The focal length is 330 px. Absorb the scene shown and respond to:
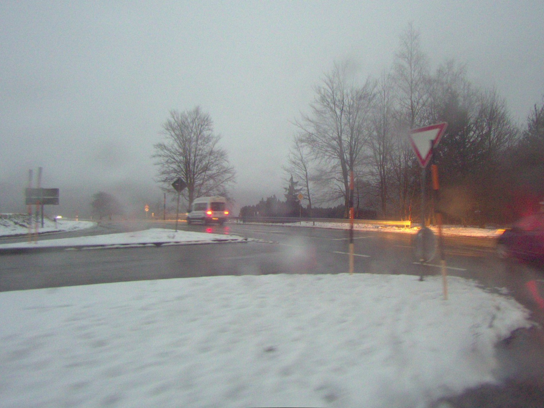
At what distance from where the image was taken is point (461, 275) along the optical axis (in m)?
7.03

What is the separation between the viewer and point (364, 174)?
2976cm

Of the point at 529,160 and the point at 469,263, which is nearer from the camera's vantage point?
the point at 469,263

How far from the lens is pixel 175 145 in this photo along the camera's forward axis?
44760mm

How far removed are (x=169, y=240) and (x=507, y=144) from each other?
26.3 metres

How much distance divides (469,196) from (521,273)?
22429mm

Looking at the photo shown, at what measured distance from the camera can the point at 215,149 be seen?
47027 mm

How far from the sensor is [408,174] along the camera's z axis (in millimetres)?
6186

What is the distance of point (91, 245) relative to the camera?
11075 millimetres

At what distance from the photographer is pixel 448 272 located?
284 inches

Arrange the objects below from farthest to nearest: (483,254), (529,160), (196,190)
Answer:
(196,190), (529,160), (483,254)

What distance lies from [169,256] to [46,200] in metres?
25.2

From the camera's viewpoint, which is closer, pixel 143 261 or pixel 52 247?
pixel 143 261

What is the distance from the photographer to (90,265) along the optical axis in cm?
769

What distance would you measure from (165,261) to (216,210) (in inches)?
913

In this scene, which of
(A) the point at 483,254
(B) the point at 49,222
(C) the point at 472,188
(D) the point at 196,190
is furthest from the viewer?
(D) the point at 196,190

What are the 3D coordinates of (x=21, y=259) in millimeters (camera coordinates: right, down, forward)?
(-5966, 1274, 8283)

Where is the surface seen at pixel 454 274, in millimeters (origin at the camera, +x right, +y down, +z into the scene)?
(3963, 1468, 7081)

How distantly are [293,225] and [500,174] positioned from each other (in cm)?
1764

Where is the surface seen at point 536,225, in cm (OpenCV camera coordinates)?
(670, 54, 815)

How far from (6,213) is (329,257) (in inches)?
1250

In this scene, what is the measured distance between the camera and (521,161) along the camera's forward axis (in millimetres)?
26686

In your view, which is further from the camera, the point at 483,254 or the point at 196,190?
the point at 196,190
